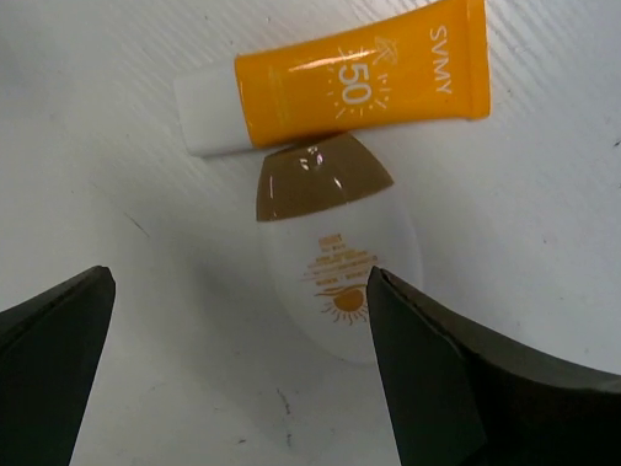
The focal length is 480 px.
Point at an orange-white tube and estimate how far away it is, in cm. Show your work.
Pixel: (413, 67)
Opposite edges: (176, 92), (486, 51)
Span in the image = √((486 − 176)² + (92 − 51)²) = 313 px
Physical span ≈ 11.5 cm
Distance = focal length × physical span / span in the image = 480 × 11.5 / 313 = 17.6 cm
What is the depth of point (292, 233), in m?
0.188
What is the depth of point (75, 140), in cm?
22.3
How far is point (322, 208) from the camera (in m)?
0.182
